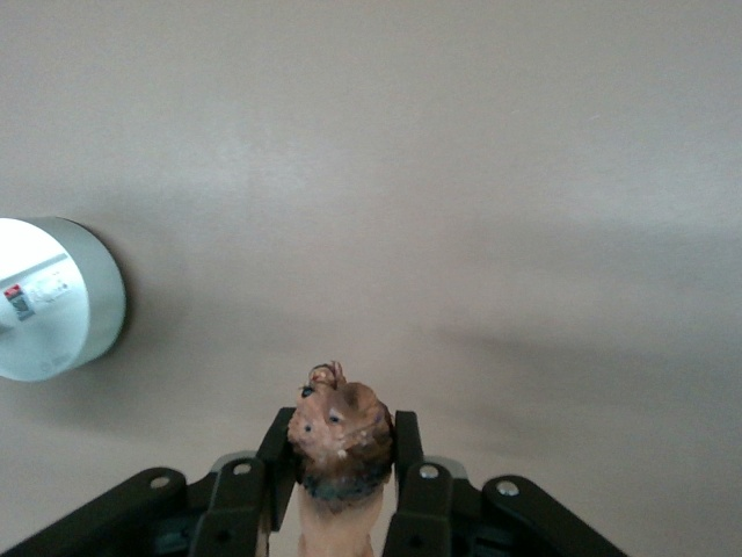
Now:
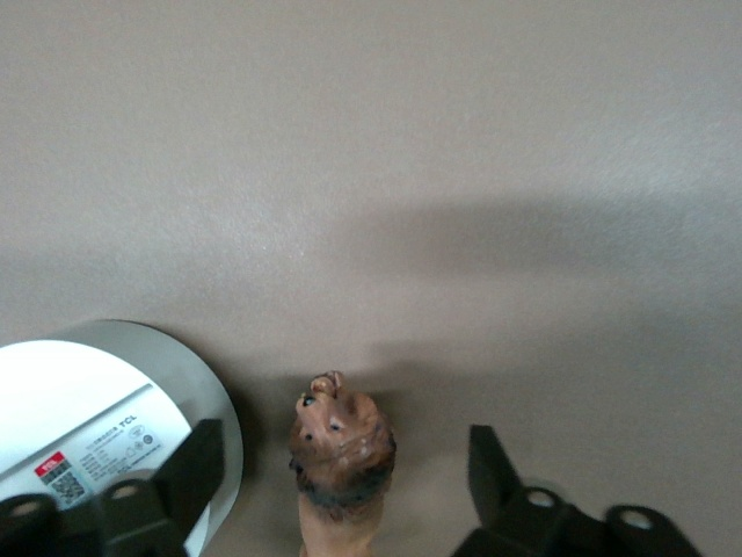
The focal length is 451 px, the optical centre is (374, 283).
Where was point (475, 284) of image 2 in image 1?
[265, 236]
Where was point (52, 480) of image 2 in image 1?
[12, 300]
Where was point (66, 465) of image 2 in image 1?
[20, 293]
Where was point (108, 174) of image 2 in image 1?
[69, 132]
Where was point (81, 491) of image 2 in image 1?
[26, 309]
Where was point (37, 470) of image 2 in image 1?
[5, 293]
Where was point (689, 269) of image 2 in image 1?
[389, 250]
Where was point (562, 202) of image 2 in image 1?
[320, 196]
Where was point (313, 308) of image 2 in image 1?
[173, 232]
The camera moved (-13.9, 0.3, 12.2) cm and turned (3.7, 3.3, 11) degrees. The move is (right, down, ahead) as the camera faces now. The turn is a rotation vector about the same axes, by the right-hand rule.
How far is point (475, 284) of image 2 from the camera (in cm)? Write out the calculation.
Match in image 1: (265, 236)
Lens distortion: small
With the camera's turn undone = (265, 236) rotated by (-3.7, -3.3, -11) degrees = (233, 289)
Disparity in x = 233 − 475 = -242 px
Pixels from centre = 233 − 374 = -141 px
Depth = (focal length × move right − pixels from centre × move ahead) / disparity = (451 × (-13.9) − (-141) × 12.2) / (-242) = (-6268.9 − (-1720.2)) / (-242) = -4548.7 / (-242) = 18.8 cm
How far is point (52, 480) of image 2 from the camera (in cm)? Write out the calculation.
Match in image 1: (12, 300)
Lens distortion: small
With the camera's turn undone = (12, 300) rotated by (-3.7, -3.3, -11) degrees = (-23, 406)
Disparity in x = -23 − 52 = -75 px
Pixels from centre = -23 − 374 = -397 px
Depth = (focal length × move right − pixels from centre × move ahead) / disparity = (451 × (-13.9) − (-397) × 12.2) / (-75) = (-6268.9 − (-4843.4)) / (-75) = -1425.5 / (-75) = 19.0 cm
